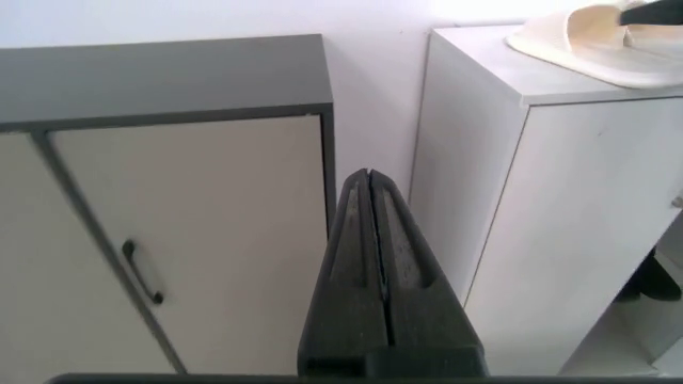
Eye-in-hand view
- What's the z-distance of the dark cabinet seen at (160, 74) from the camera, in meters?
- about 0.371m
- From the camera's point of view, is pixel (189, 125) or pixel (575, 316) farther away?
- pixel (575, 316)
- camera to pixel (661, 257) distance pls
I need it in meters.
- about 0.629m
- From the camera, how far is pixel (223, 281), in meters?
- about 0.419m
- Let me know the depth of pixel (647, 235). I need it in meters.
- about 0.424m
